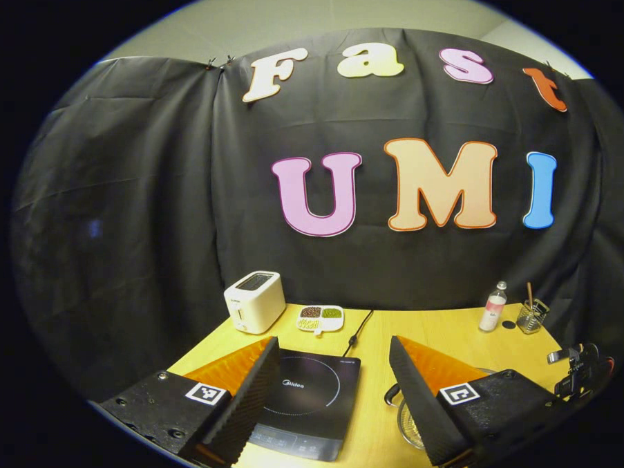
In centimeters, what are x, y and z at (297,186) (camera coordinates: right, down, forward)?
(-4.7, -16.8, 67.3)

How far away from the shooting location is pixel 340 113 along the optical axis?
1.869ft

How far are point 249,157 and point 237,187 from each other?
0.13 meters

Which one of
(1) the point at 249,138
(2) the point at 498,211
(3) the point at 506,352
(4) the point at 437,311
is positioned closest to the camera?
(3) the point at 506,352

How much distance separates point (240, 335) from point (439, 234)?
0.69 metres

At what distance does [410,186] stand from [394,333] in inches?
18.97

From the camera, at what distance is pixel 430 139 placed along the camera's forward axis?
494mm

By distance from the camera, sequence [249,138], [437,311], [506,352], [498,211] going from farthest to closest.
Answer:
1. [249,138]
2. [437,311]
3. [498,211]
4. [506,352]

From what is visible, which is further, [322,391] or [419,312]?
[419,312]

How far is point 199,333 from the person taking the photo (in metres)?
0.73

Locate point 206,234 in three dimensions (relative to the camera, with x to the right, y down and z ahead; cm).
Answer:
(-41.6, -0.1, 79.8)

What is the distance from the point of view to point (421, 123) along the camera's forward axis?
0.49 meters

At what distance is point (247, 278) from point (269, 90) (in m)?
0.76

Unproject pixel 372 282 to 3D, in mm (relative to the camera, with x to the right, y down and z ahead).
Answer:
(189, 174, 665)

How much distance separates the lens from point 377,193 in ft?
1.93

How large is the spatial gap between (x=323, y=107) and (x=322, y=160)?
0.20 meters

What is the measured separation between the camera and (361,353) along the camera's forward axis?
1.622 ft

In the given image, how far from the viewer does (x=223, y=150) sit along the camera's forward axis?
0.75 m

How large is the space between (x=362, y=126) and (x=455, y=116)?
0.28m

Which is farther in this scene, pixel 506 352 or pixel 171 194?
pixel 171 194

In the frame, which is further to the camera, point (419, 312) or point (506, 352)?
point (419, 312)

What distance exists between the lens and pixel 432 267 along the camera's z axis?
586mm

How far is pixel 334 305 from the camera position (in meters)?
0.73
